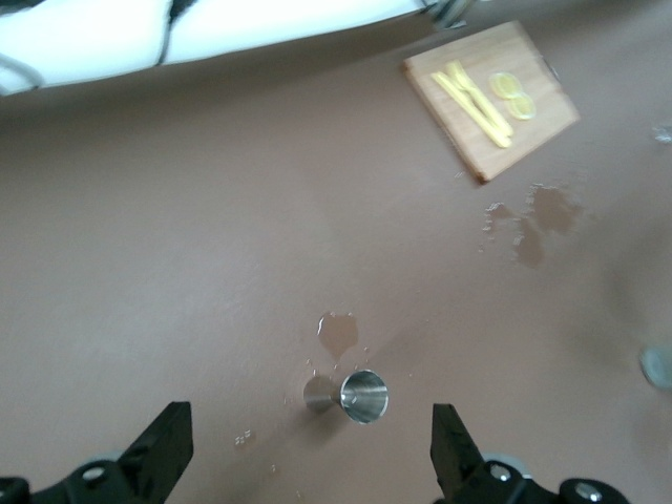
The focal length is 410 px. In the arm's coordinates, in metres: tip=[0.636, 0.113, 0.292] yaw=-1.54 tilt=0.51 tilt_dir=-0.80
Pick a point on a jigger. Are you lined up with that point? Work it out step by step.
Jigger: at (354, 397)
Going straight down, the gripper lands at: (224, 381)
Offset right in the picture ≈ 0.105 m
Offset up in the picture ≈ -0.014 m
Picture right, in the arm's axes = (cos(yaw), sin(yaw)) = (cos(-1.54), sin(-1.54)) = (0.031, -1.000)
Picture up, in the arm's axes = (-sin(yaw), cos(yaw)) = (1.000, 0.031)
Move = offset right × picture right + offset up × picture up = 0.105 × (0.031, -1.000) + (-0.014) × (1.000, 0.031) = (-0.011, -0.105) m
Target = tip + move = (0.636, 0.113) + (-0.011, -0.105) = (0.625, 0.008) m
Length of the move = √((-0.011)² + (-0.105)²) = 0.106 m
Lined up (within 0.02 m)? 0.106 ≥ 0.02, so no
